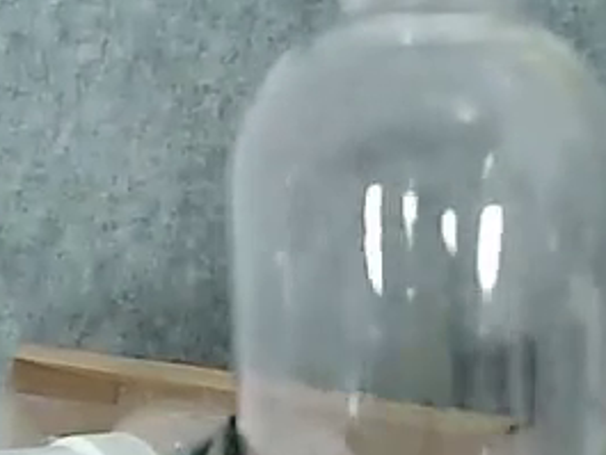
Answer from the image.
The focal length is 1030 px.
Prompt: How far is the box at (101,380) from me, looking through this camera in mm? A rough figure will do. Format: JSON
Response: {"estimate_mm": 312}

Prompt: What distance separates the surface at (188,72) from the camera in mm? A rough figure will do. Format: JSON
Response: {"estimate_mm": 335}

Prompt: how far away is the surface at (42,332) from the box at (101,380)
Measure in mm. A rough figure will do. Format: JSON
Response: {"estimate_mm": 47}

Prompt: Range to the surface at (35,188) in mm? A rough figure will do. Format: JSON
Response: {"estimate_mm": 358}

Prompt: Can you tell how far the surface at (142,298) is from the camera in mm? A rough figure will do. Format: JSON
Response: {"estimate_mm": 330}

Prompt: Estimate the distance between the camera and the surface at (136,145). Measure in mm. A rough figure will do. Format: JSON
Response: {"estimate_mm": 340}

